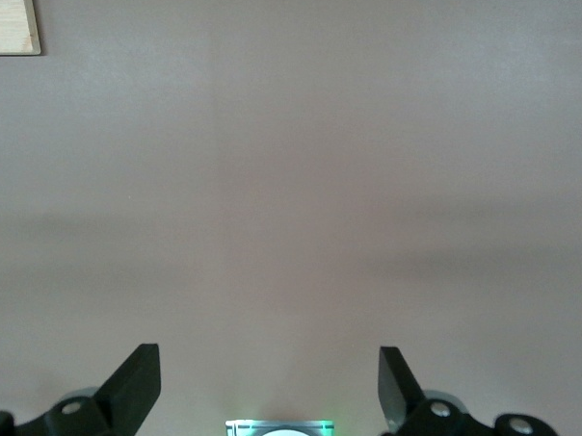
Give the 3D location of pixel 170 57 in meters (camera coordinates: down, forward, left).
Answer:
(-0.224, 0.518, 0.168)

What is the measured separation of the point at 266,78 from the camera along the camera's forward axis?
52.1 cm

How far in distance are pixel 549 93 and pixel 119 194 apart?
644mm

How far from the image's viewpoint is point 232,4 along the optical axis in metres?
0.50

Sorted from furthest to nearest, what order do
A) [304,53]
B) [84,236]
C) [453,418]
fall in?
1. [84,236]
2. [304,53]
3. [453,418]

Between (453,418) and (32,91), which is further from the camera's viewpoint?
(32,91)

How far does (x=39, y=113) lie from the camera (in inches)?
21.43

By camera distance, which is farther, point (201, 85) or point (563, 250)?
point (563, 250)

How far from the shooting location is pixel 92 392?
66.8 centimetres

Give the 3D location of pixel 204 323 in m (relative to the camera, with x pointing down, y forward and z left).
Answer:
(0.177, 0.623, 0.144)

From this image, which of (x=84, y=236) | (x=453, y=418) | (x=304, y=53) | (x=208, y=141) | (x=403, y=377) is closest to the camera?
(x=453, y=418)

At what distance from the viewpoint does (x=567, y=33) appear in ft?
1.61

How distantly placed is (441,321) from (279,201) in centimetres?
33.3

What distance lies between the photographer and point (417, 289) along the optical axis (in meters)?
0.59

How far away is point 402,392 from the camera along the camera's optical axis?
0.11m

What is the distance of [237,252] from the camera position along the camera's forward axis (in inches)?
23.19

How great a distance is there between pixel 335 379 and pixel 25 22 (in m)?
0.71

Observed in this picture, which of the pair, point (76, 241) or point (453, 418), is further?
point (76, 241)

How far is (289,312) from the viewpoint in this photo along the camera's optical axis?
2.010 ft

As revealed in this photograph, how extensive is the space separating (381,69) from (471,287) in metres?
0.37

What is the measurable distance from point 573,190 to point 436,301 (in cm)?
26.4

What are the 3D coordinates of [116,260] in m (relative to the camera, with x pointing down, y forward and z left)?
(0.068, 0.600, 0.280)

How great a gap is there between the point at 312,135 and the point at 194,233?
236 mm
